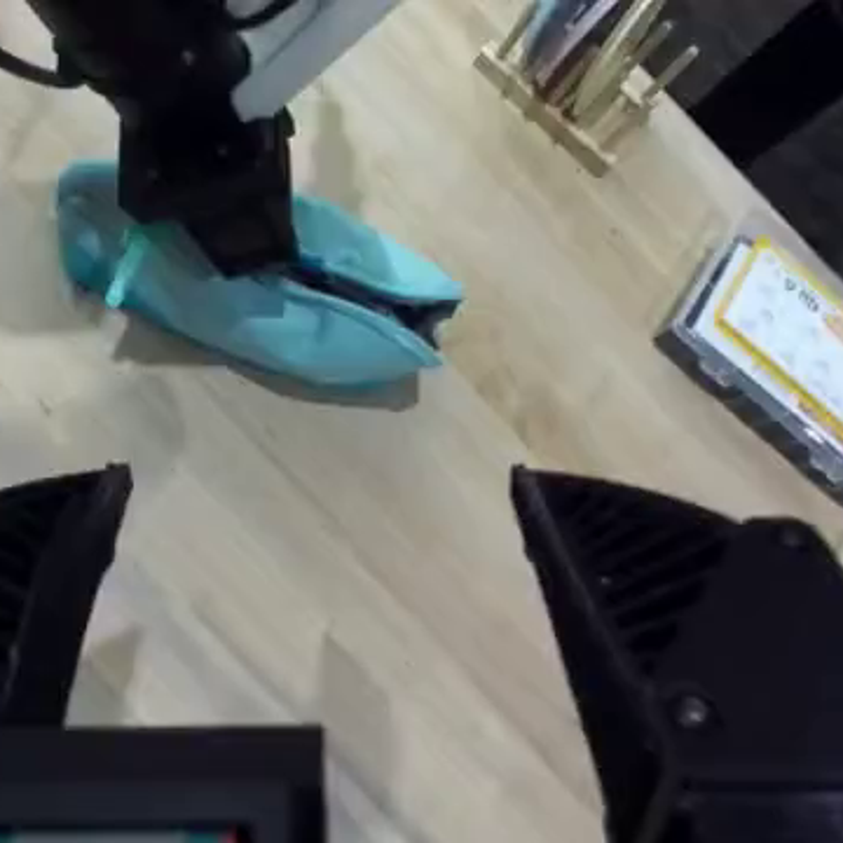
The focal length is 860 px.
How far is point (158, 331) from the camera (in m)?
0.506
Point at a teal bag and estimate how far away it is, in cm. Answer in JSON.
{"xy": [331, 319], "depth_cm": 45.3}
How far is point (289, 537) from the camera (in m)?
0.495
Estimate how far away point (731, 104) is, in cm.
153.9
